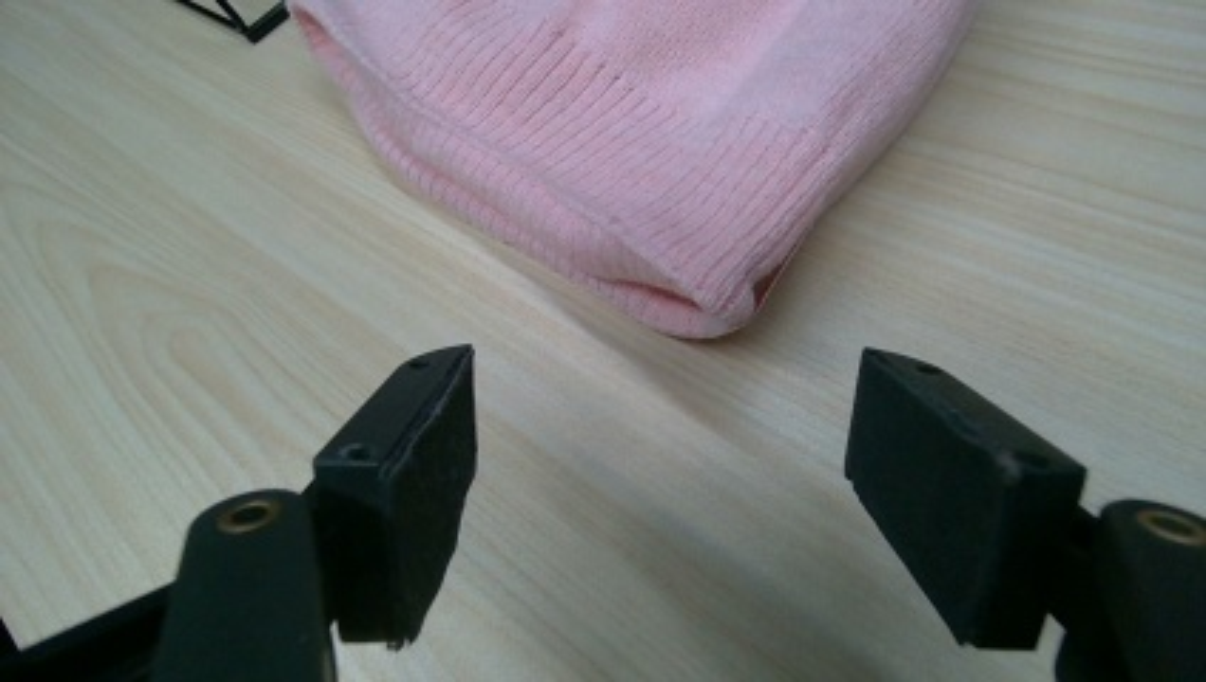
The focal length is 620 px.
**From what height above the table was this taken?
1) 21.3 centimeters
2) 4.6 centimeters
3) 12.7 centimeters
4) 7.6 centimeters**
3) 12.7 centimeters

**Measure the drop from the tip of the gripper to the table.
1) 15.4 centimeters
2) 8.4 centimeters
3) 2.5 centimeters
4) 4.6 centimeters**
3) 2.5 centimeters

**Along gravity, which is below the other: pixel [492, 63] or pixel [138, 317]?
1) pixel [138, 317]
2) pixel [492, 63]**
1) pixel [138, 317]

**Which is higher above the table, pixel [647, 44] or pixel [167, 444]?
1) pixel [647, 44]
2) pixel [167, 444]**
1) pixel [647, 44]

